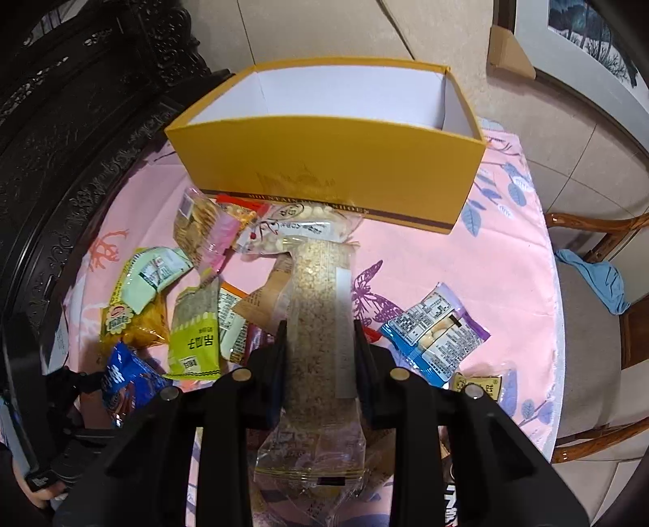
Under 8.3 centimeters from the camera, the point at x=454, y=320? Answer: no
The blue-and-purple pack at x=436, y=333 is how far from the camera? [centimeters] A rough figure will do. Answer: approx. 18 centimeters
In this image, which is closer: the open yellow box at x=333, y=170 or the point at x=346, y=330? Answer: the point at x=346, y=330
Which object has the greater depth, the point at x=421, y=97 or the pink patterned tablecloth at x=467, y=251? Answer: the point at x=421, y=97
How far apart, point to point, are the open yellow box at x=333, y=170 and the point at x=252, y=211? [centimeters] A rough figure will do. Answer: approx. 11 centimeters
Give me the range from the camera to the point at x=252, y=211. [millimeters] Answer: approx. 279 millimeters
